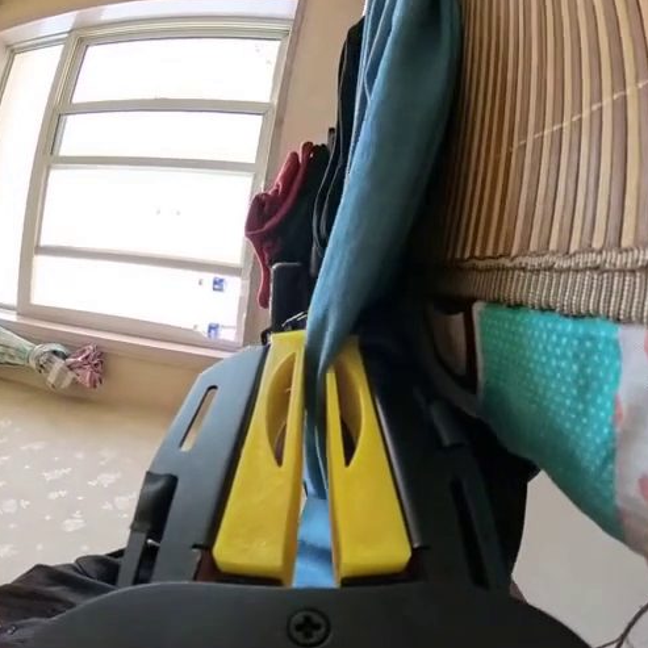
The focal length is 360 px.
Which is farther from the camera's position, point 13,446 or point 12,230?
point 12,230

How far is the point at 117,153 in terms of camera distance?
5.687ft

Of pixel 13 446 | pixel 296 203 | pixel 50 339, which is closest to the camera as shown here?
pixel 296 203

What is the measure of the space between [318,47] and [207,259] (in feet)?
3.85

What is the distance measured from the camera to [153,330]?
179.7 centimetres

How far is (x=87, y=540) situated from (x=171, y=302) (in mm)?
1266

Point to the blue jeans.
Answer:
[380,134]

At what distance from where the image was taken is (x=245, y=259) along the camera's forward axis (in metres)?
1.73

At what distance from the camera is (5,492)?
82.7cm

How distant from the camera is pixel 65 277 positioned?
180.8 centimetres

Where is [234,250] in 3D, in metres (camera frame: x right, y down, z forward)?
(-0.446, -0.374, 1.781)

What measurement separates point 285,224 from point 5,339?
1797 mm

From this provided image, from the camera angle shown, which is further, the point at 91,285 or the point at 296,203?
the point at 91,285

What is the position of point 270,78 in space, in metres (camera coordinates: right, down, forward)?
(-0.271, -1.310, 1.696)

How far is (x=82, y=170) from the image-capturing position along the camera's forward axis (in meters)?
1.74

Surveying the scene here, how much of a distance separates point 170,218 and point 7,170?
1318mm

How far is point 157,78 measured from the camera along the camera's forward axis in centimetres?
168.7

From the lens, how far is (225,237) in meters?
1.78
